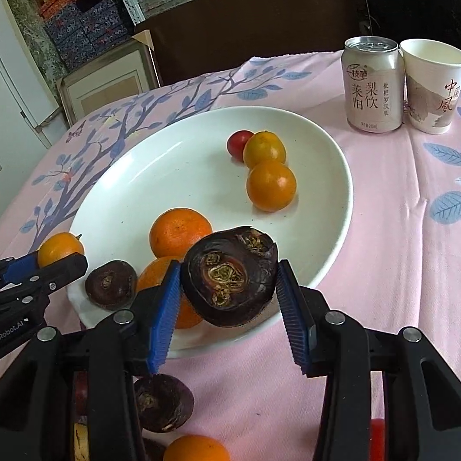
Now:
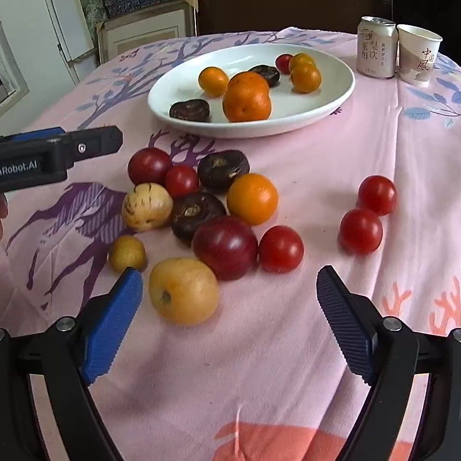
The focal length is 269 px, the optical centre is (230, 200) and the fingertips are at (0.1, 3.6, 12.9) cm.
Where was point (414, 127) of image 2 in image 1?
[447, 242]
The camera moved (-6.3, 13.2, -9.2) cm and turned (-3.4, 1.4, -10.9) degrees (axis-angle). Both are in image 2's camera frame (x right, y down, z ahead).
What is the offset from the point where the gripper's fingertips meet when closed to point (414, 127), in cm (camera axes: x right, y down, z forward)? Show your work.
Same point in image 1: (447, 242)
Lens distortion: too large to triangulate
Depth by eye ≈ 24.0 cm
Right of the camera ≈ 20.6 cm
Down from the camera ≈ -8.1 cm
From the fingertips = (right, down, depth) − fingertips = (20.6, -8.1, 24.0) − (0.1, 3.6, 12.9) = (20.5, -11.7, 11.1) cm
Would closing now pinch that exact spot? no
